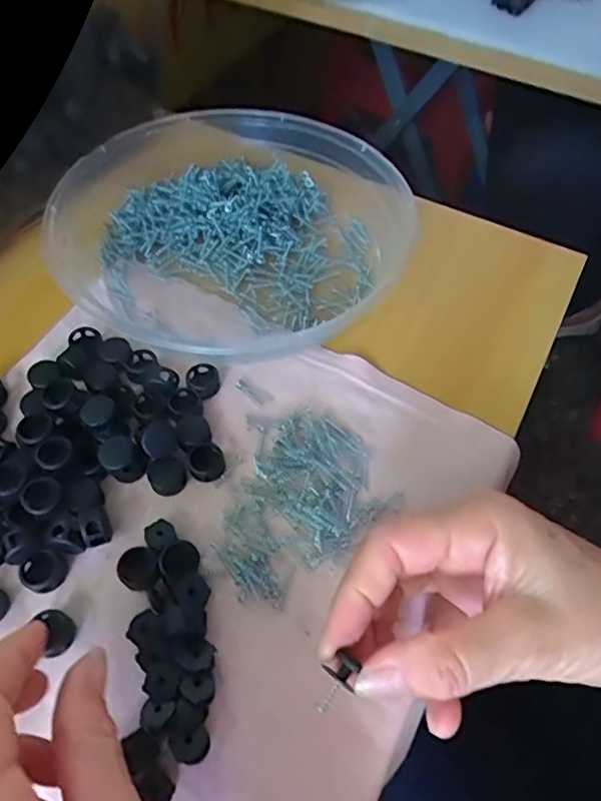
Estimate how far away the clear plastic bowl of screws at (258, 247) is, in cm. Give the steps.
Edges: (41, 236), (415, 236)
Physical size ≈ 22.7 cm
Size in pixels = 415 - 41 = 374 px
Focal length ≈ 580 px
Distance = focal length × physical size / size in pixels = 580 × 22.7 / 374 = 35.2 cm
